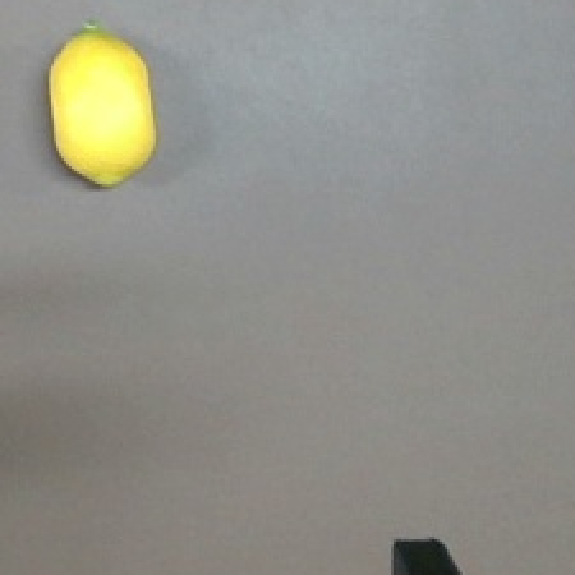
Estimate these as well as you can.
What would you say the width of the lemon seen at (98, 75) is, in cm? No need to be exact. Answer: I'd estimate 5 cm.
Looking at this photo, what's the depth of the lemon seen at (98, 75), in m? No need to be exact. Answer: Roughly 0.53 m.
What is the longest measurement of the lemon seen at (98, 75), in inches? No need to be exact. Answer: around 4 in
